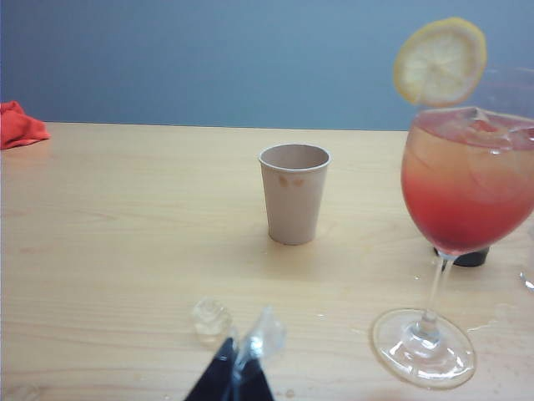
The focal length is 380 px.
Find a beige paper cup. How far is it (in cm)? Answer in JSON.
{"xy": [289, 175], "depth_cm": 36.1}
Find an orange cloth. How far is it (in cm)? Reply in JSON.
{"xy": [21, 129], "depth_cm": 68.0}
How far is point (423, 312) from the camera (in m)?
0.321
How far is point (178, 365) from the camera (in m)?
0.275
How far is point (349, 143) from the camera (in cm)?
70.5
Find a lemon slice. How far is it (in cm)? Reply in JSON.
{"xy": [440, 63], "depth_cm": 20.8}
